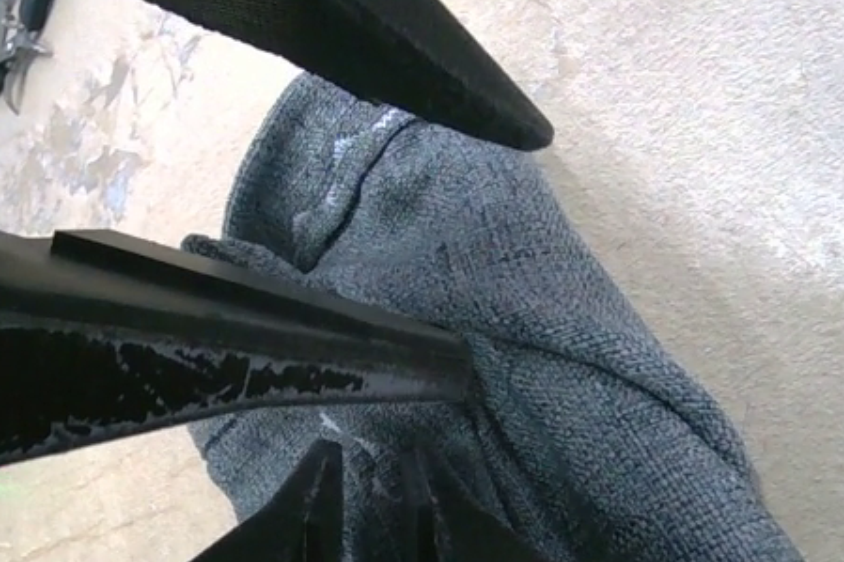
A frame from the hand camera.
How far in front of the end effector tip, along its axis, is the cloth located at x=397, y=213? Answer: 0.037 m.
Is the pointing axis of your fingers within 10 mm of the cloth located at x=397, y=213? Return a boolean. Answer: false
